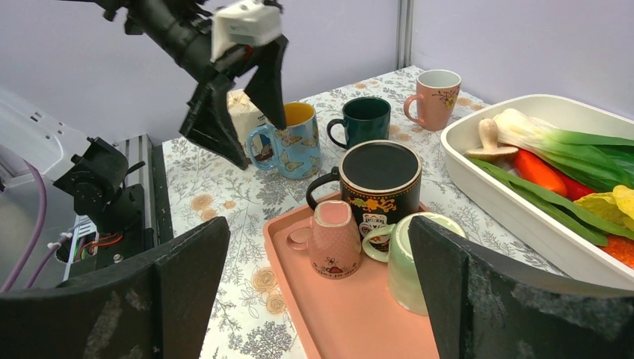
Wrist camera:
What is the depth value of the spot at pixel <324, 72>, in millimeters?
I'd say 881 mm.
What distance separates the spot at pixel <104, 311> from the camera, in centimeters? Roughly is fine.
Somewhere near 7 cm.
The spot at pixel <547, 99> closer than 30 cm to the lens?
no
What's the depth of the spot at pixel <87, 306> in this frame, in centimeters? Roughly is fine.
Looks like 6 cm.
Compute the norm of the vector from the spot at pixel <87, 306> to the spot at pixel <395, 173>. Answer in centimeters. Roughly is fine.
It comes to 36 cm.
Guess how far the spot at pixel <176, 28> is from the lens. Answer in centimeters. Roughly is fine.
It's about 34 cm away.
